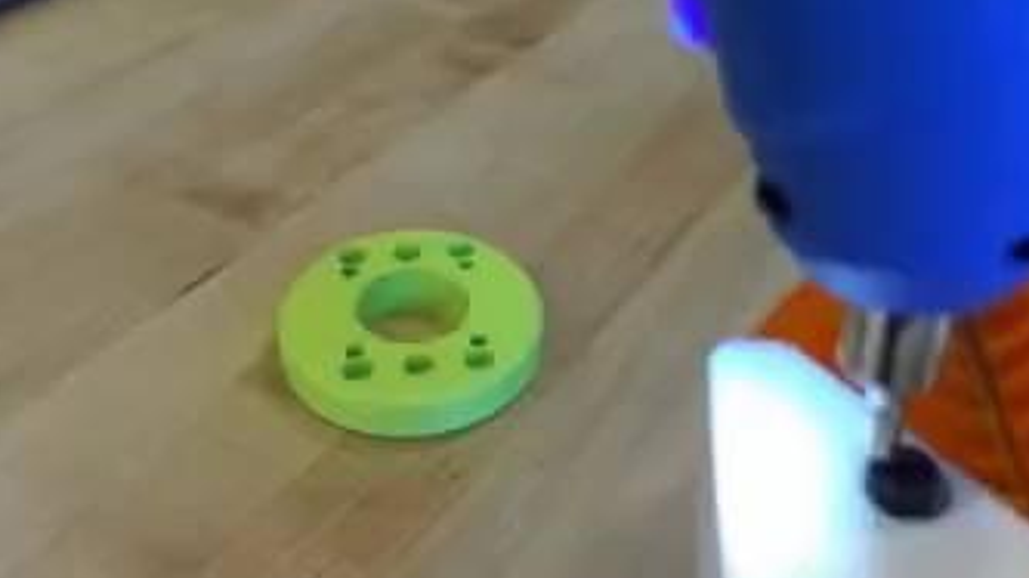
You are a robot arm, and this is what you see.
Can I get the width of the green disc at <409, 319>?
0.09 m.

